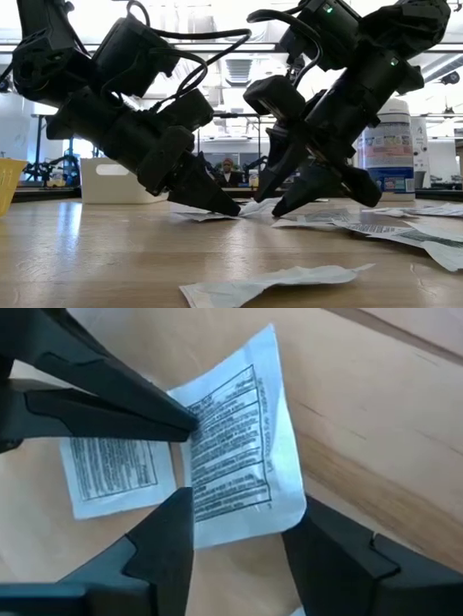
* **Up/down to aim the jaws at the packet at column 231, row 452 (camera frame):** up
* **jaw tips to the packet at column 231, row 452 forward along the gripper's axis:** 1 cm
